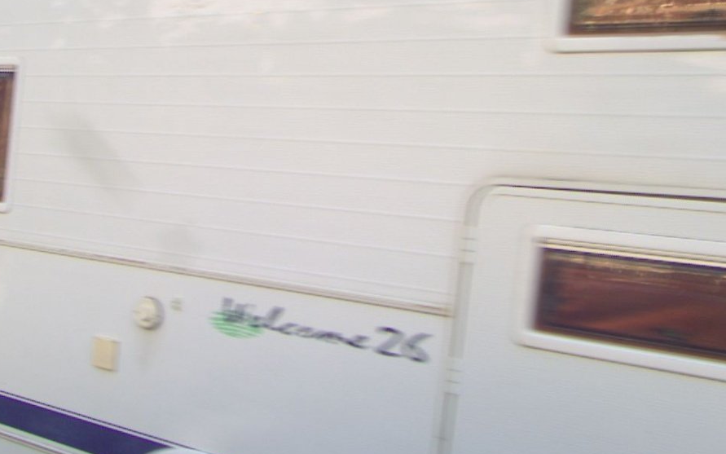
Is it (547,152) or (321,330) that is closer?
(547,152)

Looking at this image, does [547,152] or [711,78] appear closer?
[711,78]

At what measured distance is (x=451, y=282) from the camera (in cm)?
243

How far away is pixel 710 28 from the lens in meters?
2.16

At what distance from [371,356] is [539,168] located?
733 millimetres

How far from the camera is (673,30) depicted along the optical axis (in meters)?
2.21

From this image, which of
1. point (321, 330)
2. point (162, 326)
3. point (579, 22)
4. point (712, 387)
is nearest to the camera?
point (712, 387)

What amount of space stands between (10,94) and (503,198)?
2113 mm

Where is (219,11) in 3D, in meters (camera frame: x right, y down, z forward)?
(-0.51, -0.73, 2.82)

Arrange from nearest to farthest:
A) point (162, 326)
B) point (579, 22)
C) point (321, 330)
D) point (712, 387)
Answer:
point (712, 387) → point (579, 22) → point (321, 330) → point (162, 326)

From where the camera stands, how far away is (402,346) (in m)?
2.45

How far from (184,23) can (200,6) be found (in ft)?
0.27

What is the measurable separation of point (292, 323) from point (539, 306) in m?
0.79

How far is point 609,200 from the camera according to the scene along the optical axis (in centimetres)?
223

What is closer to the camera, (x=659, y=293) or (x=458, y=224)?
(x=659, y=293)

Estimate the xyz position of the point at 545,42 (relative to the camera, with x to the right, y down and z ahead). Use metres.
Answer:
(0.50, -0.50, 2.35)

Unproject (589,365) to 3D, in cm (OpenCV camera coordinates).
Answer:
(60, 36, 223)

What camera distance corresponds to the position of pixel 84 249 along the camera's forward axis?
120 inches

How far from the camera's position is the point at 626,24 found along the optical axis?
230cm

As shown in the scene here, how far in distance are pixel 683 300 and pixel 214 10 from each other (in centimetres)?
176

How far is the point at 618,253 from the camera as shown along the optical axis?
7.20 ft

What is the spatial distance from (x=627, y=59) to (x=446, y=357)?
3.04 feet

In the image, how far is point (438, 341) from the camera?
7.92 ft
